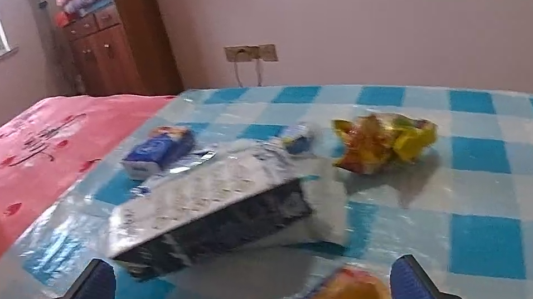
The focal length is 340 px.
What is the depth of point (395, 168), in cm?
28.1
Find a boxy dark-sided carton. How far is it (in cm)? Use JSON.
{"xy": [209, 215], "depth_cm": 20.2}
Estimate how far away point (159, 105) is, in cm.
88.3
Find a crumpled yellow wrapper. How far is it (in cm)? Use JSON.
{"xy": [384, 143], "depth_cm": 26.8}
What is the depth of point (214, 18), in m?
1.793
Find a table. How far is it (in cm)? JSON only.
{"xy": [532, 199], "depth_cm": 20.7}
